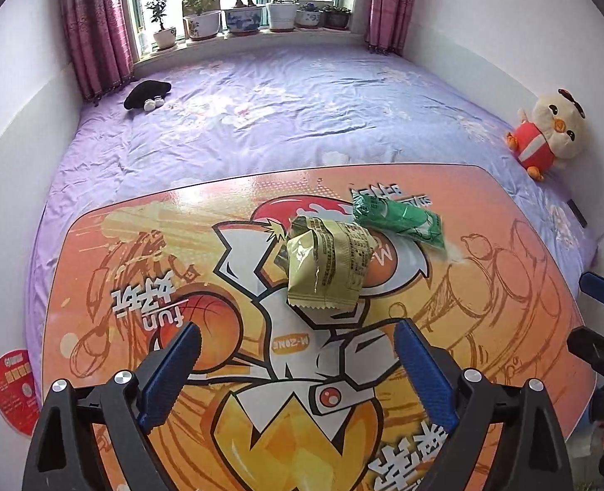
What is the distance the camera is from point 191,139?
0.715 metres

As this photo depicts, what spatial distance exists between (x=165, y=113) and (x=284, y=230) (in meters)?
0.953

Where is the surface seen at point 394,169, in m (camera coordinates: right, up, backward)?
(0.109, 0.088, -0.276)

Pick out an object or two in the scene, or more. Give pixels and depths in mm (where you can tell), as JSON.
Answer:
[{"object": "bed", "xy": [283, 116], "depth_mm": 812}, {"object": "orange counter", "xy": [141, 270], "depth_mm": 172}, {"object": "plush chick", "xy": [550, 132]}, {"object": "olive-green wrapper", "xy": [327, 264], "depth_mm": 132}]

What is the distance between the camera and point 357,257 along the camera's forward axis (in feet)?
0.468

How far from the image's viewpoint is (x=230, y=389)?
0.131m

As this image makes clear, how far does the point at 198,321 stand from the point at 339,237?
106mm

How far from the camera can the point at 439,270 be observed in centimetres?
19.5

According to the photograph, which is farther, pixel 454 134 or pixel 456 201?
pixel 454 134

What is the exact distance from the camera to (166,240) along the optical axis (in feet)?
0.627

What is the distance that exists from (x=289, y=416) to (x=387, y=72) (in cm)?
166.2

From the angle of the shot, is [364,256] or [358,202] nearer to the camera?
[364,256]

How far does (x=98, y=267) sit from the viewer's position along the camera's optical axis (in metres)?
0.168

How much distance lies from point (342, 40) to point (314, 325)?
6.238 ft

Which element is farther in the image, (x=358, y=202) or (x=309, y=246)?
(x=358, y=202)

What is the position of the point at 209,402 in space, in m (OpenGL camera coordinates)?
(-0.054, -0.093, -0.124)

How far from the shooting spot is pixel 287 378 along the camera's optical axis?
0.454ft

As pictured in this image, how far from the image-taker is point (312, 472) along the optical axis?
0.103 metres
